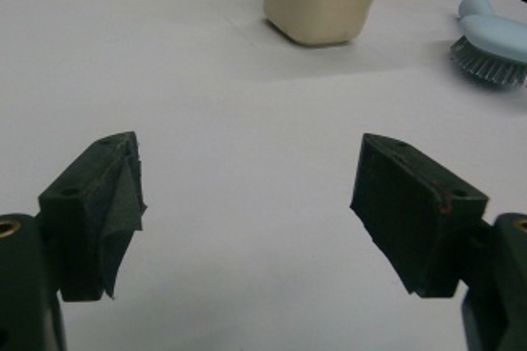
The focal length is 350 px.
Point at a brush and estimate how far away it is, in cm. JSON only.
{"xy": [500, 51], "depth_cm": 29.4}
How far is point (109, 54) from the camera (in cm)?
26.9
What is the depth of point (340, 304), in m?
0.148
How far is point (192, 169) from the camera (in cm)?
19.2
